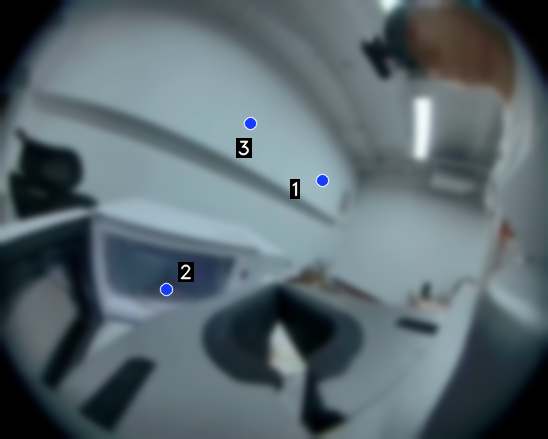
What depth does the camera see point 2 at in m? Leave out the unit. 0.29
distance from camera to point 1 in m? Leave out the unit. 2.08
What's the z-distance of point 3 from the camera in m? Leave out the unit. 1.16
